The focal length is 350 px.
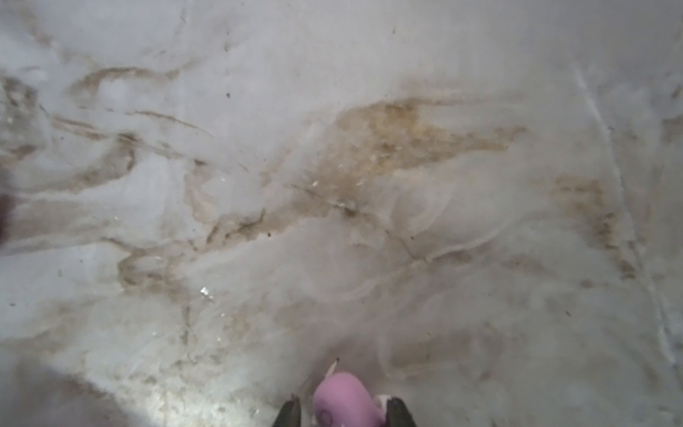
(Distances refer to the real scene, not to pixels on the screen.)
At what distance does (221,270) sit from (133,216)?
0.03m

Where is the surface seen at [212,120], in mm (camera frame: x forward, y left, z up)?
(106, 39, 26)

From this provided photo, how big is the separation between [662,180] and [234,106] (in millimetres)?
129

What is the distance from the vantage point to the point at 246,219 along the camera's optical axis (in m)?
0.10

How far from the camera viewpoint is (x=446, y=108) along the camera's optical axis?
105 mm

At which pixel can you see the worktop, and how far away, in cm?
(500, 72), 10.5 cm

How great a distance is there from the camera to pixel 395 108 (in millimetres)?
105

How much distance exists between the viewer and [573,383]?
103 mm

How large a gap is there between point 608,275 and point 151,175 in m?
0.14

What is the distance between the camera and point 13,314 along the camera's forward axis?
0.346ft

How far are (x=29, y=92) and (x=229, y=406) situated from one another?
0.352 feet

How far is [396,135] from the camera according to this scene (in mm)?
105

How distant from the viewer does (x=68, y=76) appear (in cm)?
10.7

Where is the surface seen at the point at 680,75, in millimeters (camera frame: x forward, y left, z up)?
(105, -101, 38)

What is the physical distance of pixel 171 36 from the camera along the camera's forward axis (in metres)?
0.11
